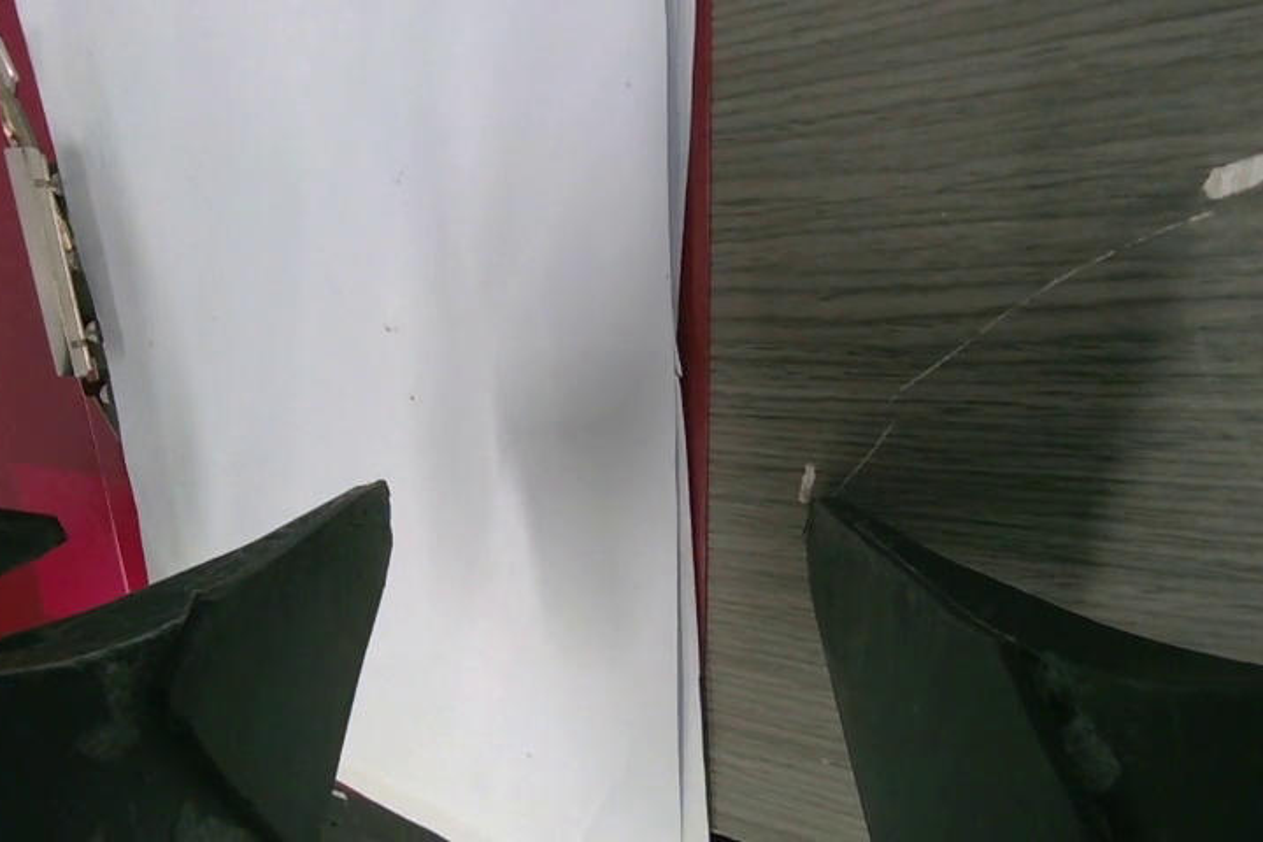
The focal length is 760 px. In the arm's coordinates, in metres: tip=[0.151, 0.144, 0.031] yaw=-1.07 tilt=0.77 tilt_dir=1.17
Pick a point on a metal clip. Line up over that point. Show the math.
Metal clip: at (71, 323)
Spot straight below the gripper: (646, 475)
Offset right in the picture ≈ -0.204 m
Offset up in the picture ≈ 0.018 m
Picture right, in the arm's axes = (cos(yaw), sin(yaw)) = (cos(-1.07), sin(-1.07)) = (0.480, -0.877)
Picture up, in the arm's axes = (-sin(yaw), cos(yaw)) = (0.877, 0.480)
Move = offset right × picture right + offset up × picture up = -0.204 × (0.480, -0.877) + 0.018 × (0.877, 0.480) = (-0.082, 0.188) m
New position = tip + move = (0.151, 0.144) + (-0.082, 0.188) = (0.069, 0.332) m
Length of the move = √((-0.082)² + 0.188²) = 0.205 m
Lined up to begin with (within 0.02 m)? 0.205 ≥ 0.02, so no
